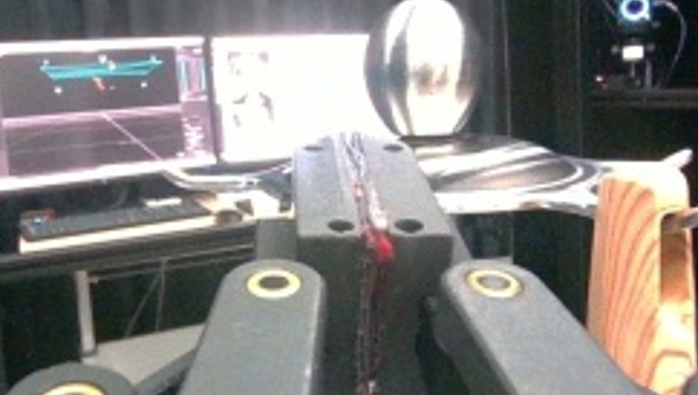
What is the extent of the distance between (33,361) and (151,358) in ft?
1.94

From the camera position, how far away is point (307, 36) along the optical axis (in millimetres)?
1748

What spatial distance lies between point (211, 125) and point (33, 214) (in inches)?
20.17

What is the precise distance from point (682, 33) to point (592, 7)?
0.633 ft

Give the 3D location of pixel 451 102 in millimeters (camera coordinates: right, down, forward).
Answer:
(25, -24, 156)

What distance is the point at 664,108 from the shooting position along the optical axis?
1335mm

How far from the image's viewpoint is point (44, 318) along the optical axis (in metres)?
1.97

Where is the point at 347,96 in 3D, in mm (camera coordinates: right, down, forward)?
(-8, -295, 1821)

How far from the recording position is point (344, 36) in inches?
70.77

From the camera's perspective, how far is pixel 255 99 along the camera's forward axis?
1.70 metres

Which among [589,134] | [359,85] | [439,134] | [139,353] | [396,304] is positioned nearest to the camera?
[396,304]

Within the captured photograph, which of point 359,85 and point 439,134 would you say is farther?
point 359,85

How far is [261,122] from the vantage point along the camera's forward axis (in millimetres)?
1719

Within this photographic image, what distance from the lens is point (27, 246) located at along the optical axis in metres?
1.27

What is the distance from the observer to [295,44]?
1.74 m

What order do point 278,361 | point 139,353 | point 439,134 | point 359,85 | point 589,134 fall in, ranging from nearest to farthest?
point 278,361 → point 439,134 → point 589,134 → point 139,353 → point 359,85

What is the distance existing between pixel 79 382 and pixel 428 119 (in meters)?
0.12

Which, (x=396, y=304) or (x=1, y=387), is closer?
(x=396, y=304)

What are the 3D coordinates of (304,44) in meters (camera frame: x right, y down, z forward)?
(-0.129, -0.432, 1.746)

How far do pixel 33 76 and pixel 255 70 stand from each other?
570mm

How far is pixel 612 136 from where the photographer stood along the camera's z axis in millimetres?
1467

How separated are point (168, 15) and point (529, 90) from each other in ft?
3.77
